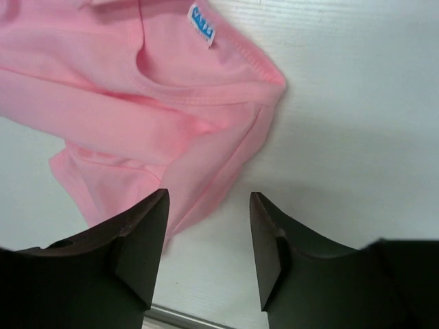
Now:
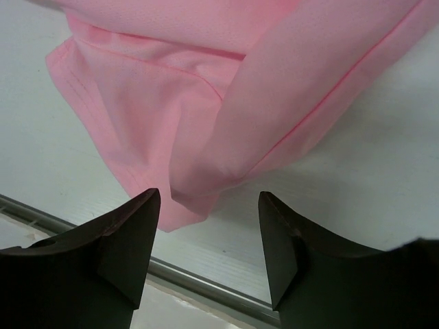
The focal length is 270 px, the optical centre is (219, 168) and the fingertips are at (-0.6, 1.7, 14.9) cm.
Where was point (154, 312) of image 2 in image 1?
out of view
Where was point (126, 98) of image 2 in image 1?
[104, 184]
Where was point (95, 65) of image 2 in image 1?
[82, 168]
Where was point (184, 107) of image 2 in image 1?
[140, 188]
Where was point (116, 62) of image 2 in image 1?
[96, 166]
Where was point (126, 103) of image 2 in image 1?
[104, 187]
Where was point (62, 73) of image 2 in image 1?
[60, 169]
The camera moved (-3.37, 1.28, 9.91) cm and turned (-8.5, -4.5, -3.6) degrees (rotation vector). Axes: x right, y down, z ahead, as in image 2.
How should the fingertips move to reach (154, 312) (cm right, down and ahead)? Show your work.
Match in image 1: out of view, so can't triangulate
Depth ≈ 28.6 cm
Right of the camera ≈ -7.0 cm
Down from the camera ≈ 15.5 cm
From the fingertips = (right, down, depth) - fingertips = (-7.0, 15.5, 28.6) - (-0.6, 1.7, 14.9) = (-6.4, 13.8, 13.7) cm
Would the fingertips close on that exact spot? no
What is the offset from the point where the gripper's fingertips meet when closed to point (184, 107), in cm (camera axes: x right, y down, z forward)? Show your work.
Match in image 1: (140, 188)
Lens distortion: small
Corrected for the turn = (140, 188) rotated by (8.5, 4.5, 3.6) degrees = (163, 144)
Shift in y = 144 - 107 = 37 px
Pixels from centre = 144 - 168 = -24 px
Depth = (focal length · move down - pixels from centre · move ahead) / shift = (270 · 1.28 - (-24) · 9.91) / 37 = (345.6 - (-237.84)) / 37 = 583.44 / 37 = 15.8 cm
Right of the camera = (x - centre x) · depth / focal length = (184 - 219) · 15.8 / 270 = -2.0 cm
Down from the camera = (y - centre y) · depth / focal length = (107 - 168) · 15.8 / 270 = -3.6 cm
From the fingertips = (right, down, depth) - fingertips = (-2.0, -3.6, 15.8) - (-0.6, 1.7, 14.9) = (-1.4, -5.3, 0.9) cm
Would the fingertips close on that exact spot? no
